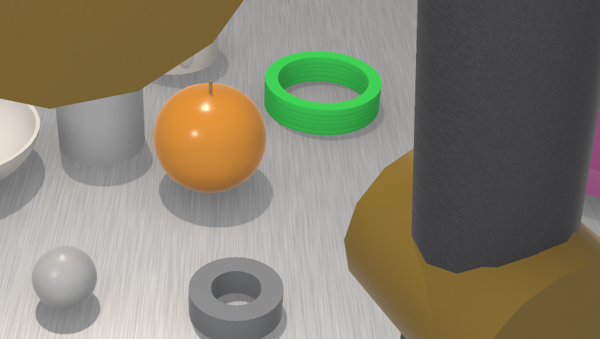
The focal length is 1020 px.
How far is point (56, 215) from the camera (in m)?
0.717
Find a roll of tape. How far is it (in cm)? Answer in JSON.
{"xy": [320, 113], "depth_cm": 80.8}
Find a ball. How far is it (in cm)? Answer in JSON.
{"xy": [64, 277], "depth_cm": 61.5}
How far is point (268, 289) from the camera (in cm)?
63.7
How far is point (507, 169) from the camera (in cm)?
38.8
